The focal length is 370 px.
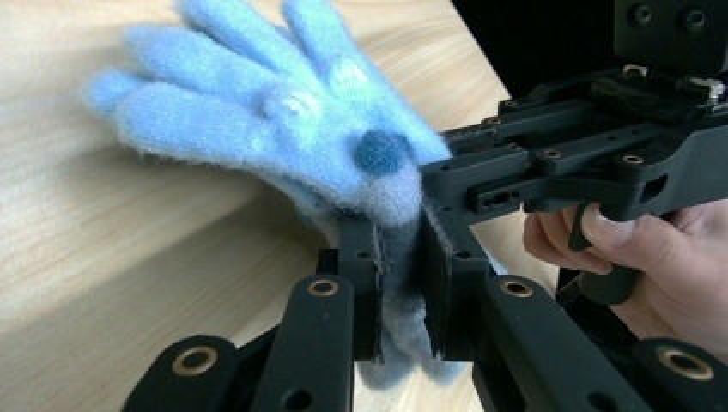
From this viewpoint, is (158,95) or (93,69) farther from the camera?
(93,69)

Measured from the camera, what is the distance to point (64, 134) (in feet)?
0.33

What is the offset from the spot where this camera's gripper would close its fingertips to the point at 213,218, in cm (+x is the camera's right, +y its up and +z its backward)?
(-5.8, 0.3, -0.5)

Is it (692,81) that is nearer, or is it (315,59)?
(315,59)

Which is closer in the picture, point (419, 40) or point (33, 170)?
point (33, 170)

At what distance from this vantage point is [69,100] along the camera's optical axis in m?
0.10

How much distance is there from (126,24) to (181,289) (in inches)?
3.57

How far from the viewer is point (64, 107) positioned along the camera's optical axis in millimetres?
102

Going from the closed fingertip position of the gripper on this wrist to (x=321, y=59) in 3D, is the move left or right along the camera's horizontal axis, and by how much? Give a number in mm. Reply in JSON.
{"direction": "left", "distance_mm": 21}

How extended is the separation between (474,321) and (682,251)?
4.92 inches

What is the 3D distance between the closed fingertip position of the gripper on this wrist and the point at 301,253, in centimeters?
4.1

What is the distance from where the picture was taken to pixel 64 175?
9.6 cm

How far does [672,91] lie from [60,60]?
0.21 meters

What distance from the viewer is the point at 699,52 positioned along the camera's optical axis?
136 millimetres

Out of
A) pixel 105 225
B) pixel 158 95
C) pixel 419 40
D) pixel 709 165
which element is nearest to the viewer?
pixel 158 95

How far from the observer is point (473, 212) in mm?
108

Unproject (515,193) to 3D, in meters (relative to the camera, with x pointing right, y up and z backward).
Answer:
(0.047, 0.004, -0.116)

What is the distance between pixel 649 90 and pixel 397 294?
0.431 feet

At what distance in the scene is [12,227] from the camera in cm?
8.5

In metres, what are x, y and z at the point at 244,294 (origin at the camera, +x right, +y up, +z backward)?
(-0.037, -0.028, -0.116)

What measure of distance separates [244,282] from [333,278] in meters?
0.06

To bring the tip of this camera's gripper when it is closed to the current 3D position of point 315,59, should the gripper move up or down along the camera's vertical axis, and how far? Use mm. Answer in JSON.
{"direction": "up", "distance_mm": 46}

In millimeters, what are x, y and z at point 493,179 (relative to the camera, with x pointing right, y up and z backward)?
(37, 8, -108)

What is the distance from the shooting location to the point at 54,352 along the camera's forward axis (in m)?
0.08

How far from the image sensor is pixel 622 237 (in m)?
0.14

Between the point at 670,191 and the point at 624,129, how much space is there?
0.085ft

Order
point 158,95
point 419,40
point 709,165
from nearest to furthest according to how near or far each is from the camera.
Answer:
point 158,95 < point 709,165 < point 419,40
